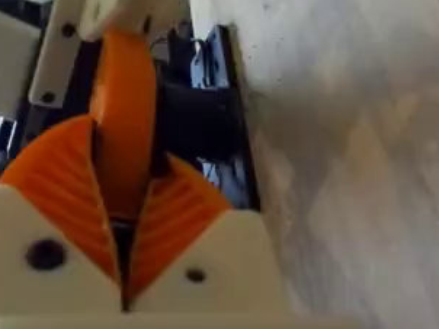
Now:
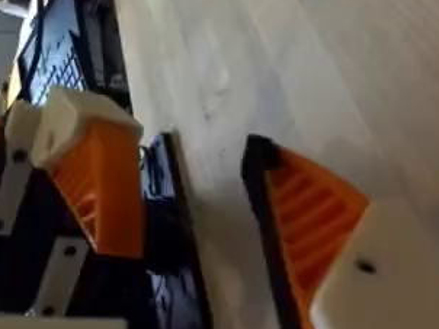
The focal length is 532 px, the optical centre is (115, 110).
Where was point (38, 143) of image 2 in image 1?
[86, 15]
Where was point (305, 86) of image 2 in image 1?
out of view
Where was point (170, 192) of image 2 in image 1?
[224, 83]
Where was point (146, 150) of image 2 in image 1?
[201, 43]
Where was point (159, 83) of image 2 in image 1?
out of view
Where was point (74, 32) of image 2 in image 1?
out of view
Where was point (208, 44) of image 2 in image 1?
out of view
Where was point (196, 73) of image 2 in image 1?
out of view
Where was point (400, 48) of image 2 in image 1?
out of view
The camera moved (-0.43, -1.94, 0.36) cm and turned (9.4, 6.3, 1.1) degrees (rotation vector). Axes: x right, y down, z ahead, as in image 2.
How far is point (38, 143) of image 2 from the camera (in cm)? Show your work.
In image 1: (86, 15)
Lens distortion: small
Corrected for the turn = (86, 15) rotated by (-9.4, -6.3, -1.1) degrees = (27, 104)
Disparity in y = 104 - 143 = -39 px
Pixels from centre = 104 - 110 = -6 px
Depth = (focal length × move down - pixels from centre × move ahead) / disparity = (532 × (-1.94) - (-6) × 0.36) / (-39) = (-1032.08 - (-2.16)) / (-39) = -1029.92 / (-39) = 26.4 cm
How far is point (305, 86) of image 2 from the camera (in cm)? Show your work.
In image 1: out of view, so can't triangulate
Depth ≈ 34.5 cm
